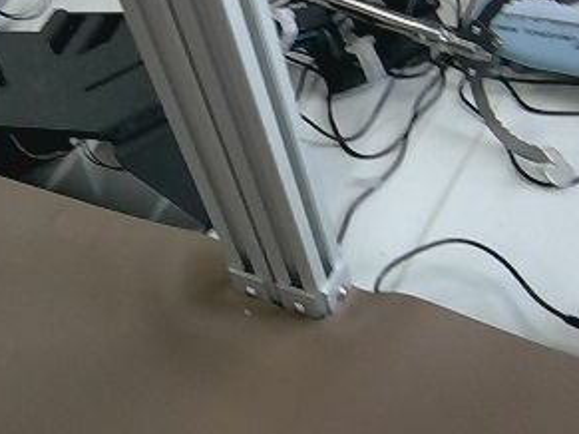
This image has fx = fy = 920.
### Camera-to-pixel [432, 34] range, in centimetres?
76.6

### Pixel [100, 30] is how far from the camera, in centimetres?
77.4

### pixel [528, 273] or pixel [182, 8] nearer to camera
pixel [182, 8]

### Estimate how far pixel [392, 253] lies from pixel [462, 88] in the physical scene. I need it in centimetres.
18.4

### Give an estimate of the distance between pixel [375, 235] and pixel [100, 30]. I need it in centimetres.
29.2

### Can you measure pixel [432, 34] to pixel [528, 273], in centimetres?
22.1

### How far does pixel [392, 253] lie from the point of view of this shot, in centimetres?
70.0

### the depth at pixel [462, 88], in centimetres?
80.0

